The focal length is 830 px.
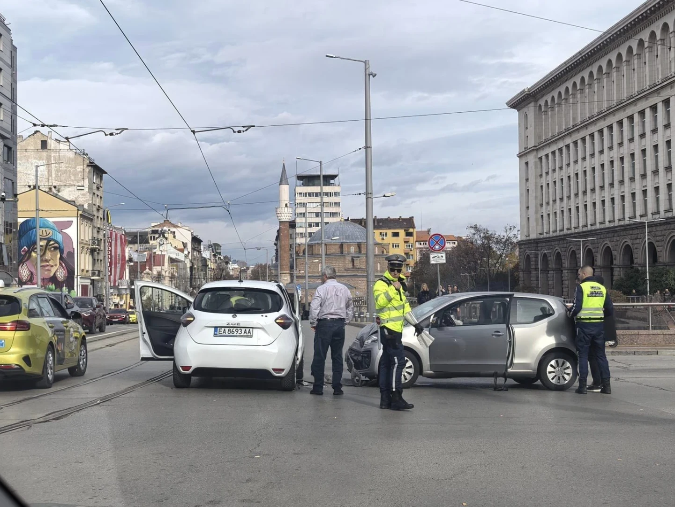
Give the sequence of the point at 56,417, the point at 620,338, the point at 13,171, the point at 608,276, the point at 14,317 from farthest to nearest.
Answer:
the point at 608,276, the point at 13,171, the point at 620,338, the point at 14,317, the point at 56,417

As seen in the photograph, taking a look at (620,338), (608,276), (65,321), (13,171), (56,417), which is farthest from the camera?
(608,276)

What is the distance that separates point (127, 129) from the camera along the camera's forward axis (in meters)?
28.5

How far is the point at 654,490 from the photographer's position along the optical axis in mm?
6142

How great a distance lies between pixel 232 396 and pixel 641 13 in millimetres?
66013

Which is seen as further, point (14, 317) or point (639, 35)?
point (639, 35)

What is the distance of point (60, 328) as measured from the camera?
1365cm

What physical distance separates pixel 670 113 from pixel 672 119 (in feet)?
2.92

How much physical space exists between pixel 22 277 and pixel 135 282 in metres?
64.2

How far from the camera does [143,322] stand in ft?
44.7

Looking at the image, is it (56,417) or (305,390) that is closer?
(56,417)

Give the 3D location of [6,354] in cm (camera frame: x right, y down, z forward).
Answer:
(-465, 142, 1170)

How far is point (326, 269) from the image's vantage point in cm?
1221

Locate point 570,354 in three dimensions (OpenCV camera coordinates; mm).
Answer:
(3667, 1582, 12984)

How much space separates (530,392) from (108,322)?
51903 millimetres

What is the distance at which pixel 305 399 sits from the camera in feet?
37.8

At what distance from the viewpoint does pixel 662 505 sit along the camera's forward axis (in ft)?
18.8

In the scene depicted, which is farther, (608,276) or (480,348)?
(608,276)

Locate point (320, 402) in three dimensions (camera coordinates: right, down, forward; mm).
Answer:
(-231, 2006, 11207)

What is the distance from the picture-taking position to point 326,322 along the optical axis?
39.2 ft

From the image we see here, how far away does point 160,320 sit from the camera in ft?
45.3

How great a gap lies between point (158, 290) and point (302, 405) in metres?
4.12

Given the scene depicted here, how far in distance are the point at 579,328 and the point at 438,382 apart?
2.79 m
